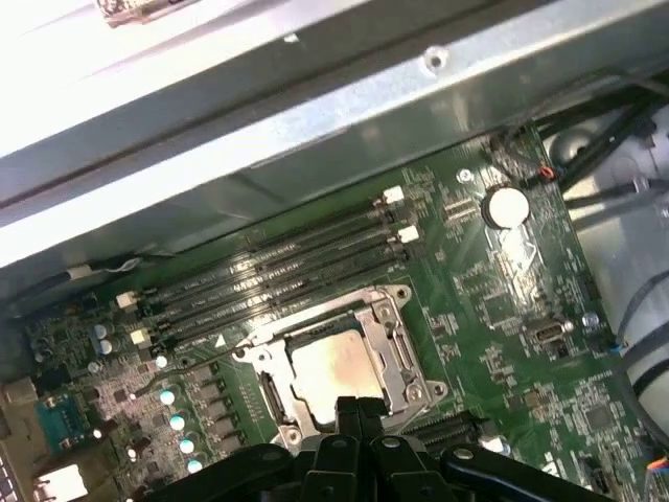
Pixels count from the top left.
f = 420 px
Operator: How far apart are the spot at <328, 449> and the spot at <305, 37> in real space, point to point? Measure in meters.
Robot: 0.095 m
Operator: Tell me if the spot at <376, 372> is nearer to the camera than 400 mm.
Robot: Yes
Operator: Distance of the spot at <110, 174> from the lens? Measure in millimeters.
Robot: 76 mm
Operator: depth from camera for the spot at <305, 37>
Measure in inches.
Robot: 2.8 in
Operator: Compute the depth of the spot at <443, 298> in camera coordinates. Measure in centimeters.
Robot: 22.3 cm
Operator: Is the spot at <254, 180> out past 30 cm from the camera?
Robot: No
